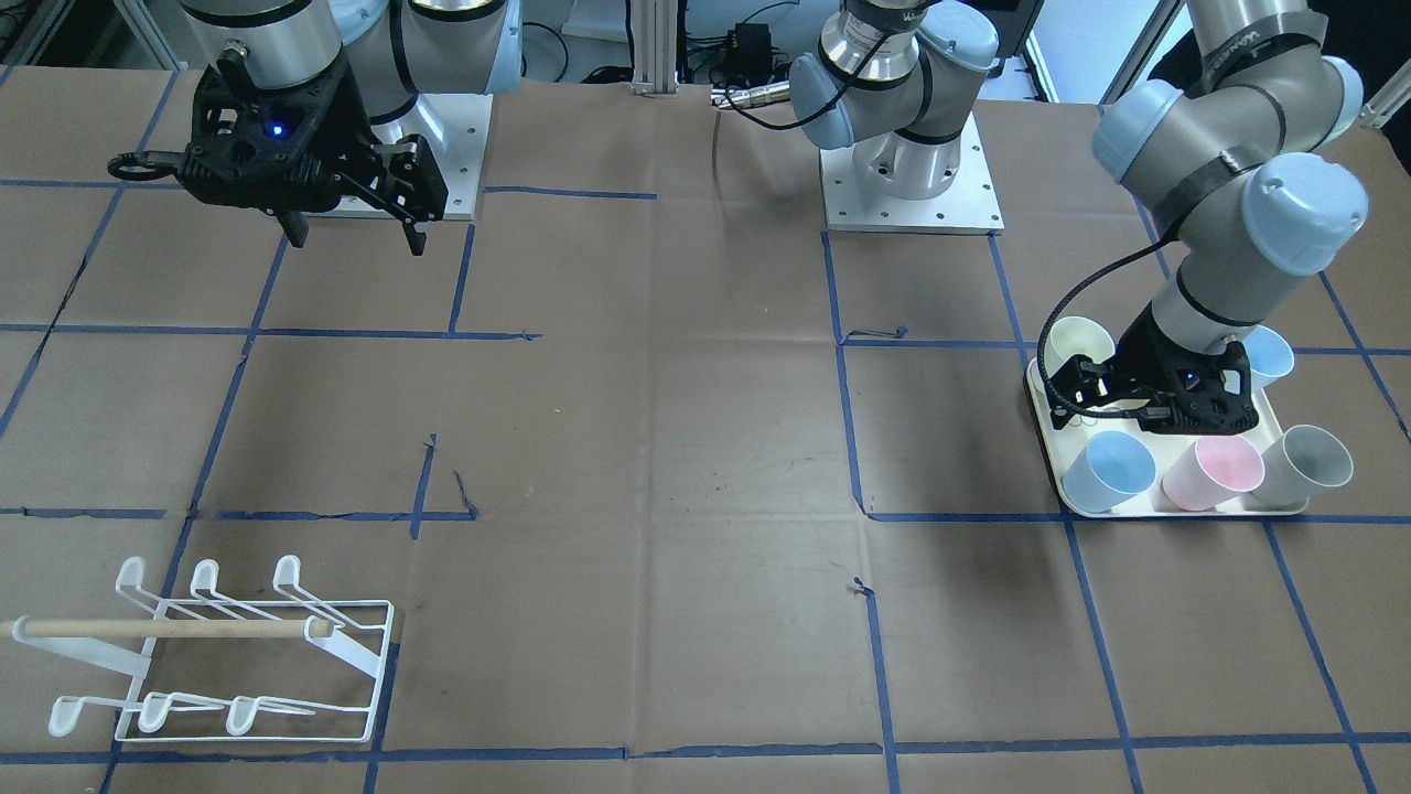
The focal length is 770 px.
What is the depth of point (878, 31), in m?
0.828
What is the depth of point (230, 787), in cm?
70.1
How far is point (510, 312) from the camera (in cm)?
98.3
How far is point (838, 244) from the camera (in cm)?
106.7
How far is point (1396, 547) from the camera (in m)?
0.875
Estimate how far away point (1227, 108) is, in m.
0.589
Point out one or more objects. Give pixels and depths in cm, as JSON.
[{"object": "white wire cup rack", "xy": [273, 690], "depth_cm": 74.5}, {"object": "grey plastic cup", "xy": [1309, 460], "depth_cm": 87.9}, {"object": "aluminium frame post", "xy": [654, 22], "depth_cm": 109.0}]
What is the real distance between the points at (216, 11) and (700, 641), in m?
0.645
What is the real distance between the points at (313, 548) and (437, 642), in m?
0.178
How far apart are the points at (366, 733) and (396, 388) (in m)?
0.385
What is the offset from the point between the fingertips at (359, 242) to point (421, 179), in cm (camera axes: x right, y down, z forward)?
7.7, -2.8, -7.4
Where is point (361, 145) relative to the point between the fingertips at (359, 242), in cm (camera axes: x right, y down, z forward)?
4.6, -4.4, -9.9
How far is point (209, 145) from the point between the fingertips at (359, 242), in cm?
17.8
